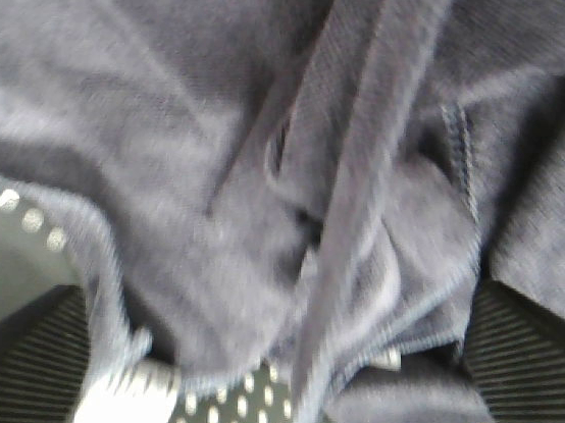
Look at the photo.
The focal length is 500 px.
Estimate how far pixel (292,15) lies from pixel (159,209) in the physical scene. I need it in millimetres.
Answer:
As the crow flies, pixel (159,209) to pixel (292,15) is 79 millimetres.
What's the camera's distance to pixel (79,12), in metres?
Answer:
Seen from the camera, pixel (79,12) lies at a depth of 0.154 metres.
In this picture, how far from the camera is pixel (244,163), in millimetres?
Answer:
The distance between the lens and pixel (244,163) is 154 millimetres.
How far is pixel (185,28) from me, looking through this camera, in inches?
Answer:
From the lens, pixel (185,28) is about 6.3 inches away.
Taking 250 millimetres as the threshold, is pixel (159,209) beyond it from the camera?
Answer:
no
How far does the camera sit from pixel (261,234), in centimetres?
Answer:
Measured from the camera, pixel (261,234) is 16.5 centimetres away.
